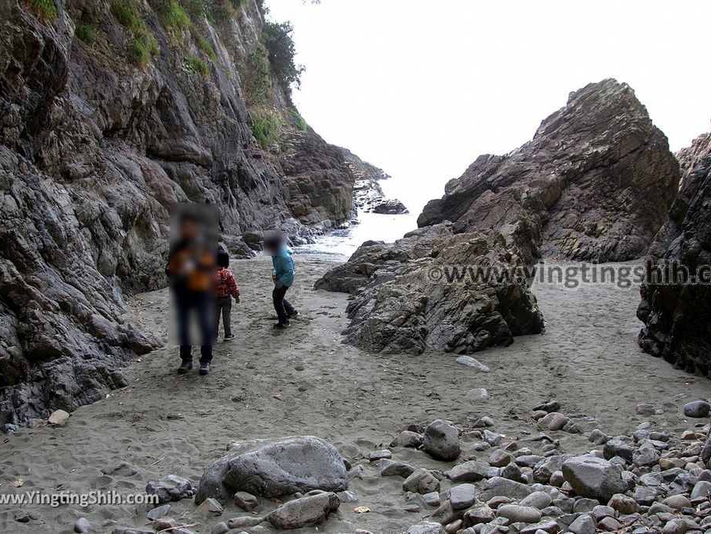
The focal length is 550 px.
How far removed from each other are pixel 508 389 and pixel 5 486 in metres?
4.84

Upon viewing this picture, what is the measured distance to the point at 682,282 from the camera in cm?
665

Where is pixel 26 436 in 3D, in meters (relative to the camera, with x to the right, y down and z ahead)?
(-2.88, 1.48, 4.84)

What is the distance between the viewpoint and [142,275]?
10087 mm

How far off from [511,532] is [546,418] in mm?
2489

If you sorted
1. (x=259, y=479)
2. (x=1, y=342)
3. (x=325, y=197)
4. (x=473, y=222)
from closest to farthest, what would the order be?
1. (x=259, y=479)
2. (x=1, y=342)
3. (x=473, y=222)
4. (x=325, y=197)

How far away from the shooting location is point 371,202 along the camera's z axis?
40.7 meters

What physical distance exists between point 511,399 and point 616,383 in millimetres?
1278

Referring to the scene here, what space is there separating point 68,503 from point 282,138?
2907 cm

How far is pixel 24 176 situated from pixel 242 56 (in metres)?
23.4

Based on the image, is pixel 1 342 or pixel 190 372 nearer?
pixel 1 342

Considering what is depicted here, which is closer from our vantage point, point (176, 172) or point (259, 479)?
point (259, 479)

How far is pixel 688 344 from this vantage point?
21.6 feet

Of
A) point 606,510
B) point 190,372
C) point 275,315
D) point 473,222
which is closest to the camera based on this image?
point 606,510

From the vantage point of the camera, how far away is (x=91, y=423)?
5178 millimetres

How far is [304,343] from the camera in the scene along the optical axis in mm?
7886

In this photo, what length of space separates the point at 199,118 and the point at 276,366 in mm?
14339

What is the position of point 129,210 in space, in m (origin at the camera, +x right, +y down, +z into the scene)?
(-4.21, -1.05, 10.32)

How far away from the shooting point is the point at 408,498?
3.70 metres

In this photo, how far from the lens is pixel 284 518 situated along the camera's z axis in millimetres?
3197

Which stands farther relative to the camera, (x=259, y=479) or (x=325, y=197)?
(x=325, y=197)

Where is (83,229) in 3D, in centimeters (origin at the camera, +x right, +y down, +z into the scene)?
(-424, -58, 860)

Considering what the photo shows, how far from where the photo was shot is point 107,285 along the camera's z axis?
7.92m
